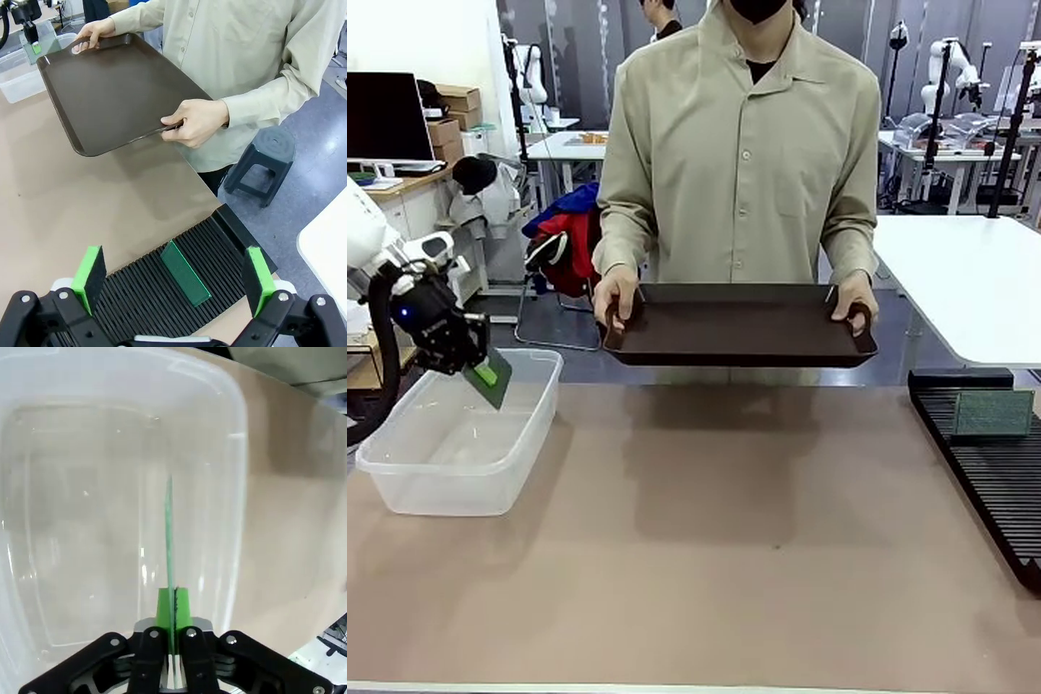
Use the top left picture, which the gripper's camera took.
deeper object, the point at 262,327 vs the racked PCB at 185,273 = The racked PCB at 185,273.
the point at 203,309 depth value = 437 mm.
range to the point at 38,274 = 455 mm.
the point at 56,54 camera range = 582 mm.
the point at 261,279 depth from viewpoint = 102 mm.
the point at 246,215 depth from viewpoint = 1548 mm.
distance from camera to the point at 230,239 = 522 mm.
